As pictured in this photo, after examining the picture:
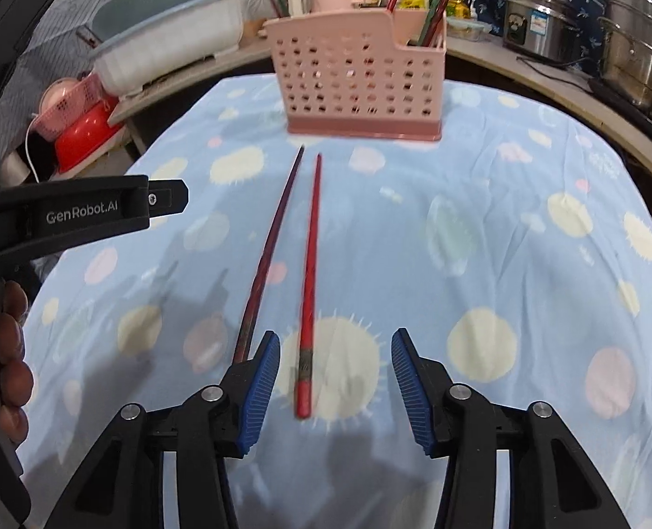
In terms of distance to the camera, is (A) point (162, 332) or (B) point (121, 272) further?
(B) point (121, 272)

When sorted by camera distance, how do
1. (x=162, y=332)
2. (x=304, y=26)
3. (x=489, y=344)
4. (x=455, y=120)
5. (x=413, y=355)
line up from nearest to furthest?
(x=413, y=355), (x=489, y=344), (x=162, y=332), (x=304, y=26), (x=455, y=120)

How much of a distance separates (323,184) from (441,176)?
10.7 cm

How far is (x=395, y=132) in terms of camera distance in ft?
0.928

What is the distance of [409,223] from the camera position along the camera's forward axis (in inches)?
8.25

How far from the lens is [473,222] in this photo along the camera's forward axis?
0.656ft

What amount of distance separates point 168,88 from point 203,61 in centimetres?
18.4

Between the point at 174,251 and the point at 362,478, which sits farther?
the point at 174,251

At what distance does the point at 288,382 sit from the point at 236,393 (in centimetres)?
7.8

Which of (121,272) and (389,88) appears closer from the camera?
(121,272)

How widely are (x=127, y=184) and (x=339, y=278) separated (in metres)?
0.141

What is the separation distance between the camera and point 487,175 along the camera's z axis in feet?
0.749

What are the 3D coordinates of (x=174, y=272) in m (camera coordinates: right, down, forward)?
(-0.124, 0.007, 0.213)

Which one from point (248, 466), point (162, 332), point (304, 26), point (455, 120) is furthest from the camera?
point (455, 120)

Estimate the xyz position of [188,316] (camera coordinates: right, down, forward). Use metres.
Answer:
(-0.098, 0.036, 0.186)

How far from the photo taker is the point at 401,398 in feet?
0.454

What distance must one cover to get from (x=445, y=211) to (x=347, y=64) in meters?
0.175

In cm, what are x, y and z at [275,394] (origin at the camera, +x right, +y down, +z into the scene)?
(-2.9, 7.3, 14.9)

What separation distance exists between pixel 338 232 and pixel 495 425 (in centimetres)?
17.3

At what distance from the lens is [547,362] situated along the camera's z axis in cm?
12.9

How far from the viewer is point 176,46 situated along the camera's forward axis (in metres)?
0.463

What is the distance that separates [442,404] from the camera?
0.237 ft

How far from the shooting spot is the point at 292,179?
0.857ft
